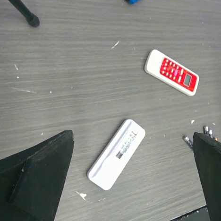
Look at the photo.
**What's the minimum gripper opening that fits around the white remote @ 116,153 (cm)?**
4.9 centimetres.

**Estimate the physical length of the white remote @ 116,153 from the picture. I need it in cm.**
13.2 centimetres.

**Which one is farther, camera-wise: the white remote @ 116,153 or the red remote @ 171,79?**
The red remote.

